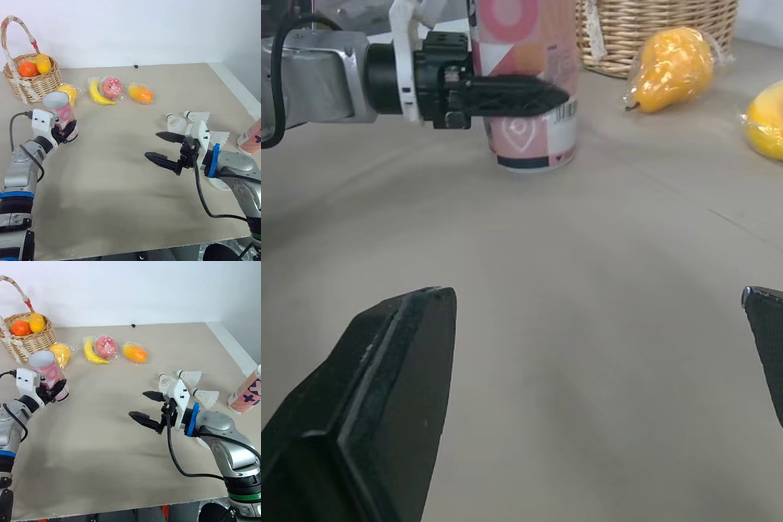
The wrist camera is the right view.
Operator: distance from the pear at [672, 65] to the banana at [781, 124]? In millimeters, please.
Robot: 107 mm
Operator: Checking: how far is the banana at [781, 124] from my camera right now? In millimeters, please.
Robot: 329 mm
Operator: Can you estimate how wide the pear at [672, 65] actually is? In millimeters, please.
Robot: 69 mm
